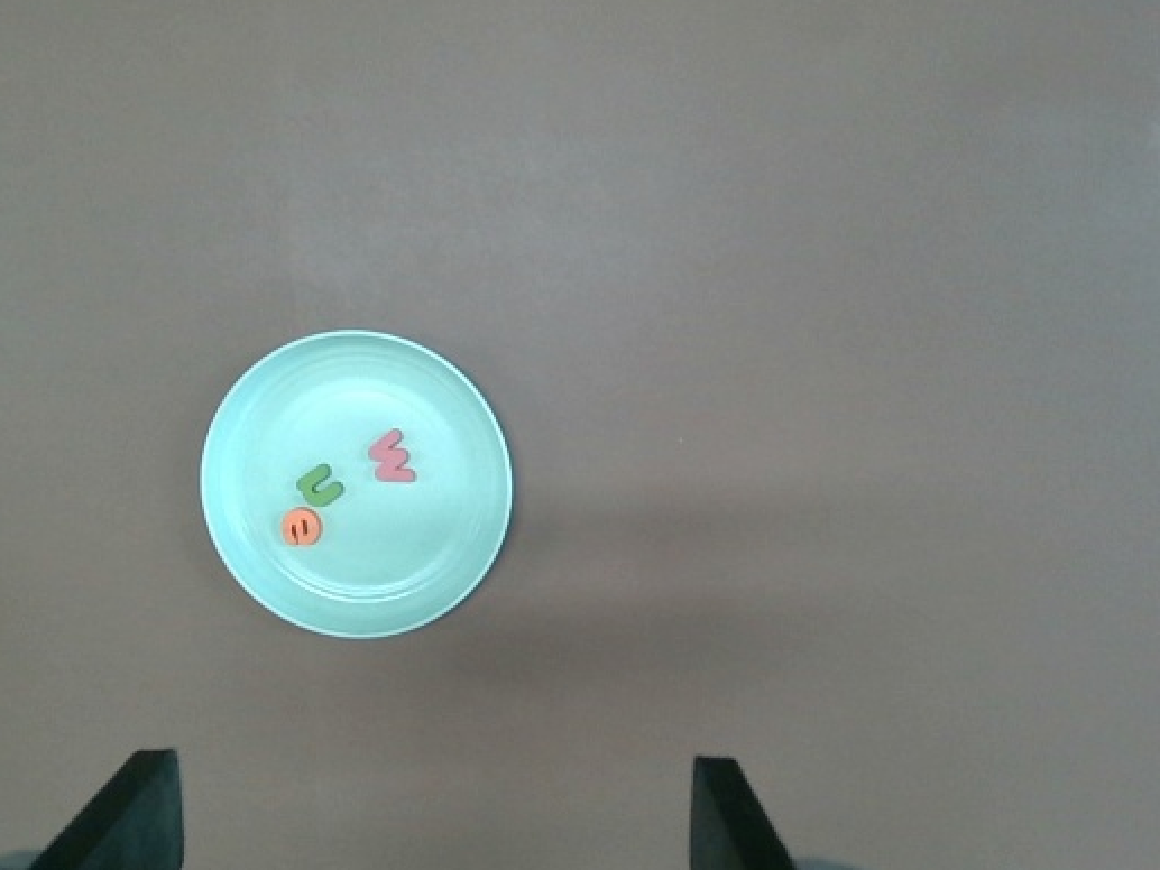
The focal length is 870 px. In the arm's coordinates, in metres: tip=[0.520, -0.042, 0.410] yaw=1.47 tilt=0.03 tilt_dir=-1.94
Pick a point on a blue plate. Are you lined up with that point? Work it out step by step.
Blue plate: pixel (353, 456)
Where the gripper would land: (498, 486)
Gap right in the picture ≈ -0.095 m
Gap up in the picture ≈ 0.018 m
Picture right, in the arm's axes = (cos(yaw), sin(yaw)) = (cos(1.47), sin(1.47)) = (0.101, 0.995)
Picture up, in the arm's axes = (-sin(yaw), cos(yaw)) = (-0.995, 0.101)
Move = gap right × picture right + gap up × picture up = -0.095 × (0.101, 0.995) + 0.018 × (-0.995, 0.101) = (-0.028, -0.093) m
New position = tip + move = (0.520, -0.042) + (-0.028, -0.093) = (0.492, -0.135) m
Distance to move = √((-0.028)² + (-0.093)²) = 0.097 m
Lined up (within 0.02 m)? 0.097 ≥ 0.02, so no
